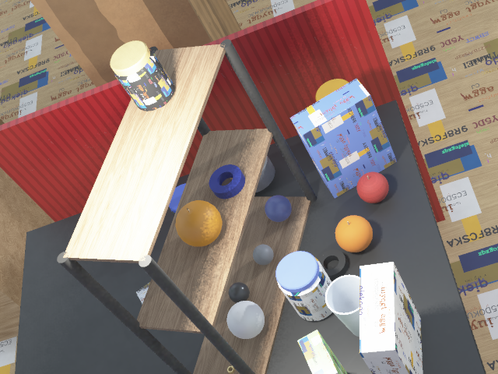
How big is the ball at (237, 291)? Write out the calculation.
Actual size ≈ 4.0 cm
Opposite edges: (228, 294), (248, 289)
Apparent size = sqrt((248 - 228)^2 + (294 - 289)^2) = 21 px
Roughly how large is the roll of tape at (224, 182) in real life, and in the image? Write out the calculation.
Actual size ≈ 6.5 cm
Opposite edges: (212, 191), (241, 172)
Apparent size = sqrt((241 - 212)^2 + (191 - 172)^2) = 35 px
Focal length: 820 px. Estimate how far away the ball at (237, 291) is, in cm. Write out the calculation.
Distance from the camera = focal length * actual size / apparent size = 820 * 4.0 / 21 = 156.2 cm
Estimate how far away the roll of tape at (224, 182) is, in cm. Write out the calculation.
Distance from the camera = focal length * actual size / apparent size = 820 * 6.5 / 35 = 152.3 cm
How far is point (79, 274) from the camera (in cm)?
129.4
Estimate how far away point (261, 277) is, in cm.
169.1
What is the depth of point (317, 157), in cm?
164.5
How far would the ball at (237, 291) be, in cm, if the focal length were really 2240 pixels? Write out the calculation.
Distance from the camera = focal length * actual size / apparent size = 2240 * 4.0 / 21 = 426.7 cm
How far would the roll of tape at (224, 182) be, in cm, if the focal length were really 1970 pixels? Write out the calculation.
Distance from the camera = focal length * actual size / apparent size = 1970 * 6.5 / 35 = 365.9 cm
